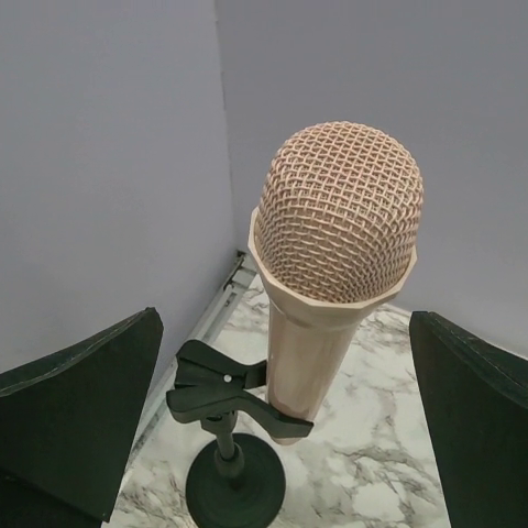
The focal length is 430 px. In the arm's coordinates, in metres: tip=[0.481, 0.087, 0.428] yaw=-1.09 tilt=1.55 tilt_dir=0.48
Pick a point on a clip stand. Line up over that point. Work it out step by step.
Clip stand: at (205, 384)
Going straight down, the gripper lands at: (288, 323)
Offset right in the picture ≈ -0.038 m
Offset up in the picture ≈ 0.015 m, ignoring height (the point only appears below the landing spot because of the viewpoint)
Picture right, in the arm's axes = (cos(yaw), sin(yaw)) = (cos(-1.09), sin(-1.09)) = (0.462, -0.887)
Picture up, in the arm's axes = (-sin(yaw), cos(yaw)) = (0.887, 0.462)
Move = offset right * picture right + offset up * picture up = -0.038 * (0.462, -0.887) + 0.015 * (0.887, 0.462) = (-0.004, 0.041) m
Target = tip + move = (0.481, 0.087) + (-0.004, 0.041) = (0.477, 0.128) m
Distance to move = sqrt((-0.004)^2 + 0.041^2) = 0.041 m
Already lined up (within 0.02 m)? 0.041 >= 0.02, so no
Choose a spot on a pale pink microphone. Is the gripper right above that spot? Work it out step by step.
Pale pink microphone: at (337, 217)
Going straight down, the gripper lands at: (288, 323)
Offset right in the picture ≈ 0.008 m
Offset up in the picture ≈ -0.006 m, ignoring height (the point only appears above the landing spot because of the viewpoint)
Picture right, in the arm's axes = (cos(yaw), sin(yaw)) = (cos(-1.09), sin(-1.09)) = (0.462, -0.887)
Picture up, in the arm's axes = (-sin(yaw), cos(yaw)) = (0.887, 0.462)
Move = offset right * picture right + offset up * picture up = 0.008 * (0.462, -0.887) + (-0.006) * (0.887, 0.462) = (-0.002, -0.010) m
Target = tip + move = (0.481, 0.087) + (-0.002, -0.010) = (0.479, 0.077) m
Distance to move = sqrt((-0.002)^2 + (-0.010)^2) = 0.010 m
Lined up (within 0.02 m)? 0.010 < 0.02, so yes
